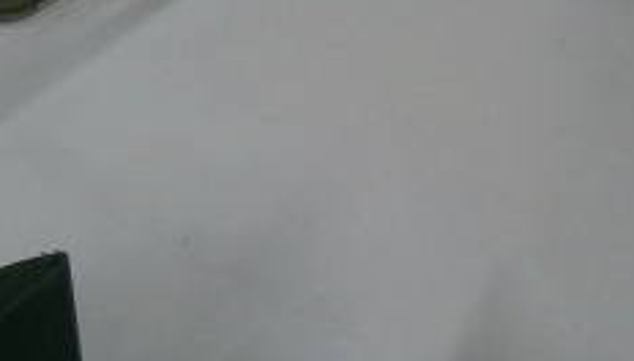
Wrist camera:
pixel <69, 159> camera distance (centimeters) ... 16.1
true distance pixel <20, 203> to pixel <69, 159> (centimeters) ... 1.8
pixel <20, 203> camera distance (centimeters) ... 15.0
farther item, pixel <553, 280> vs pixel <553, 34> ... pixel <553, 34>
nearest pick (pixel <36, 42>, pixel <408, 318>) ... pixel <408, 318>
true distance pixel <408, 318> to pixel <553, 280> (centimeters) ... 4.4
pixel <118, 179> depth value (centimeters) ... 15.9
